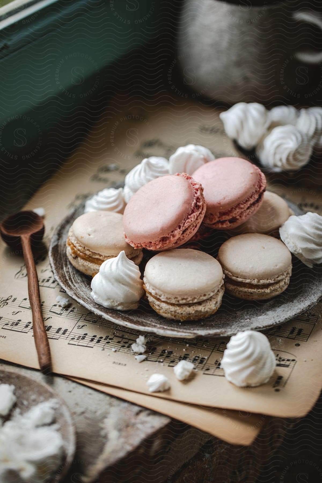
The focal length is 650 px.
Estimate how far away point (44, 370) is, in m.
0.33
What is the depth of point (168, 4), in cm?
53.3
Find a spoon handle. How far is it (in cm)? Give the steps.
Pixel: (36, 309)
Edges: (24, 235), (46, 373)
Size in the image = sqrt((46 - 24)^2 + (373 - 235)^2) = 140 px
Actual size: about 7.6 cm
Distance from the camera = focal length * actual size / size in the image = 650 * 7.6 / 140 = 35.3 cm
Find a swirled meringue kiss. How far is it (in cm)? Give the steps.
Pixel: (117, 284)
Edges: (115, 308), (121, 251)
Size in the image = sqrt((121 - 115)^2 + (308 - 251)^2) = 57 px
Actual size: about 3.0 cm
Distance from the camera = focal length * actual size / size in the image = 650 * 3.0 / 57 = 34.2 cm
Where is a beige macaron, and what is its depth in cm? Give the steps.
Pixel: (184, 284)
Edges: (144, 275), (222, 292)
Size in the image = sqrt((222 - 144)^2 + (292 - 275)^2) = 80 px
Actual size: about 4.2 cm
Distance from the camera = focal length * actual size / size in the image = 650 * 4.2 / 80 = 34.1 cm
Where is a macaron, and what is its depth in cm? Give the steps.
Pixel: (164, 212)
Edges: (127, 240), (201, 186)
Size in the image = sqrt((201 - 127)^2 + (240 - 186)^2) = 92 px
Actual size: about 5.1 cm
Distance from the camera = focal length * actual size / size in the image = 650 * 5.1 / 92 = 36.0 cm
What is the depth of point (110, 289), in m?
0.34
